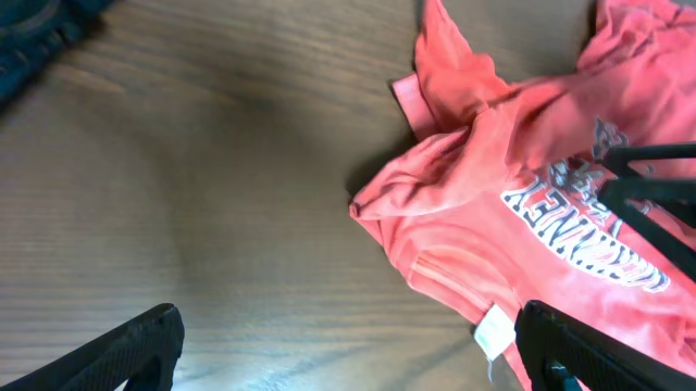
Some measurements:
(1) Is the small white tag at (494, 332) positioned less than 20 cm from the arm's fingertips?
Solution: nope
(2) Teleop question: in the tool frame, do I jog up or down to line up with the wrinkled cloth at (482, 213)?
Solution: down
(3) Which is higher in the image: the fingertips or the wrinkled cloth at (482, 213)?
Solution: the wrinkled cloth at (482, 213)
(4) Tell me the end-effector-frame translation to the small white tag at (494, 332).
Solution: 12.4 cm to the right; 16.6 cm down; 14.9 cm forward
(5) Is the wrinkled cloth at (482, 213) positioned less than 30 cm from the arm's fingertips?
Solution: yep
